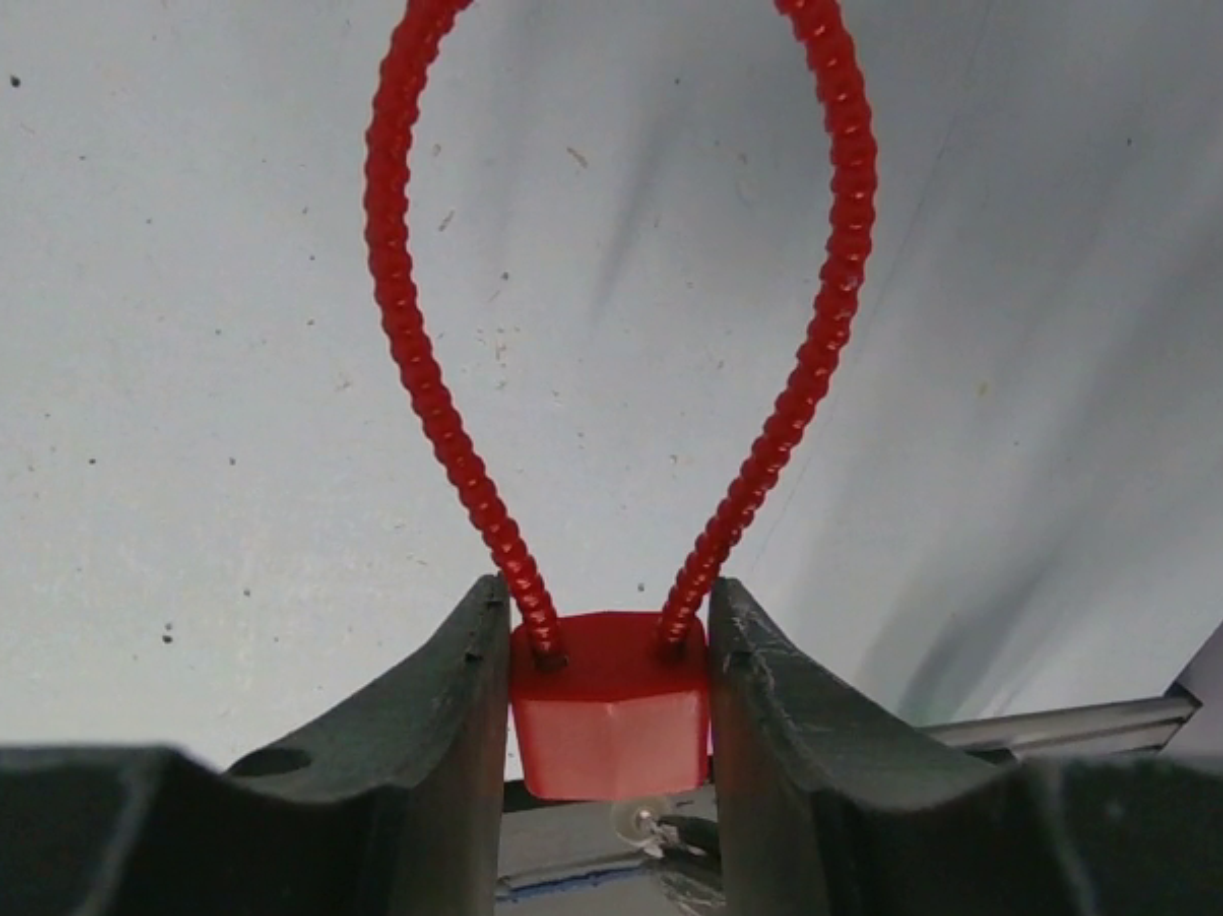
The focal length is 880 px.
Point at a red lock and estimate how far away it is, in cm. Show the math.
Location: (612, 711)
Edges: (609, 612), (609, 799)
Size in pixels = 799 − 612 = 187 px
Actual size ≈ 3.1 cm
Depth = focal length × actual size / size in pixels = 880 × 3.1 / 187 = 14.6 cm
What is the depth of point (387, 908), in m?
0.062
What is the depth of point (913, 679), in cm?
45.2
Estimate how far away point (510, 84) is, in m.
0.205
